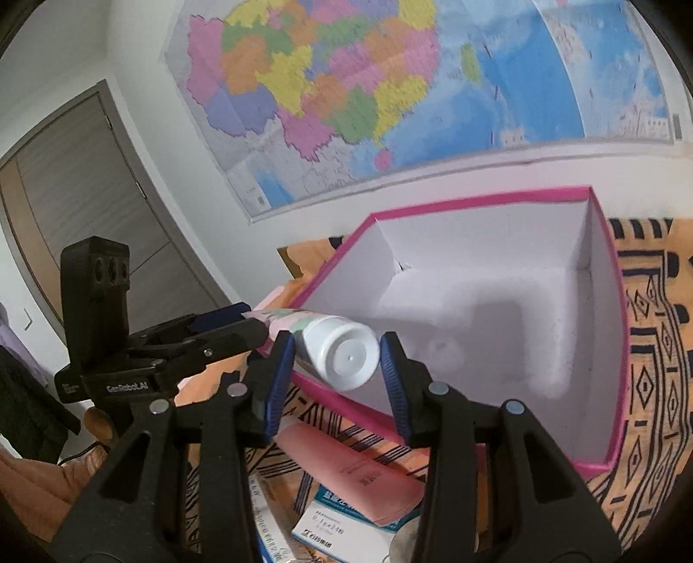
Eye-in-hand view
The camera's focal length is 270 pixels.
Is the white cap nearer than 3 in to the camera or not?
No.
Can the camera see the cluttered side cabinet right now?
No.
